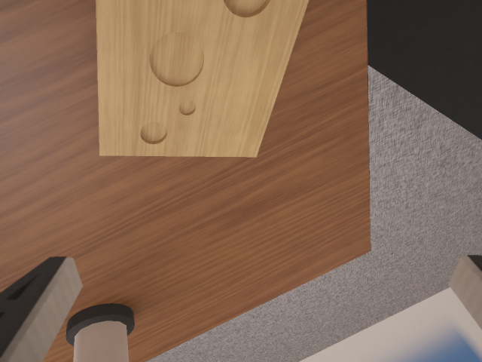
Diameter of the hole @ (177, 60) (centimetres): 4.3
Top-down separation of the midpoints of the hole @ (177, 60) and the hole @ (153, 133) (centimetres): 6.8
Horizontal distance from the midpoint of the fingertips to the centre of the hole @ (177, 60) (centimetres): 2.5
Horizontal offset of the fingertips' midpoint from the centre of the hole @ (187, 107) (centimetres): 6.6
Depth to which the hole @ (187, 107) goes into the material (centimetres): 0.4
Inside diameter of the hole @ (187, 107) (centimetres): 1.5
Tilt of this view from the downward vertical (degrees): 46
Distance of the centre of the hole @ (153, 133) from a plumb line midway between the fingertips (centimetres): 8.7
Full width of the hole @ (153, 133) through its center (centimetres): 2.4
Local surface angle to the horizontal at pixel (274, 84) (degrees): 0
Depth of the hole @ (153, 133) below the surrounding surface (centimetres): 0.5
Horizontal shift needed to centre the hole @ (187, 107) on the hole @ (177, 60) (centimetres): 4.2
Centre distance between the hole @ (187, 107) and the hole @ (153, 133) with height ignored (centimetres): 3.8
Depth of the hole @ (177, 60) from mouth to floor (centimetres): 0.4
